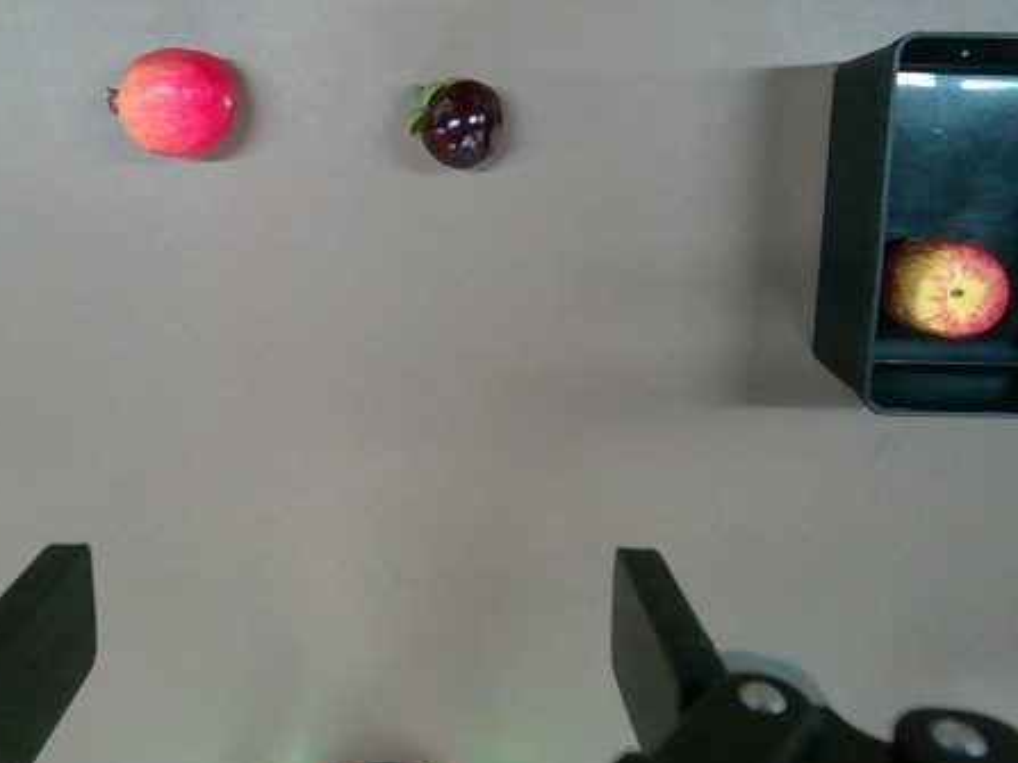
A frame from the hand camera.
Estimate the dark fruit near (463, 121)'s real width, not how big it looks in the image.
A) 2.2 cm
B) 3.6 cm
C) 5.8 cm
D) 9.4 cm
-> C)
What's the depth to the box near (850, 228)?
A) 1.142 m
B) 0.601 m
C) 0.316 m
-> B)
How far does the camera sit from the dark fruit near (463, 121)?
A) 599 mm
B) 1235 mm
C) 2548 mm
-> A)
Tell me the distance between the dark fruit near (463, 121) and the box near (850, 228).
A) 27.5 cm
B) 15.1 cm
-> A)
